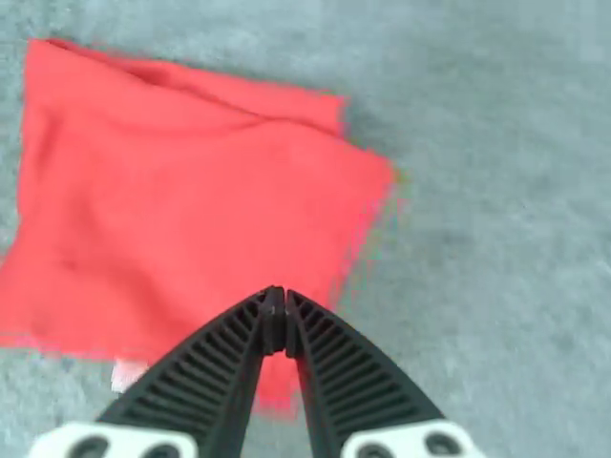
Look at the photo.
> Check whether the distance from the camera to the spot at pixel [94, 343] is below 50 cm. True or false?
true
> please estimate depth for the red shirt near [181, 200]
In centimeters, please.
22.9 cm from the camera.
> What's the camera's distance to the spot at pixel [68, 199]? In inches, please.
8.9 in.
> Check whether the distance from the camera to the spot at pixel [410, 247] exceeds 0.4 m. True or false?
false
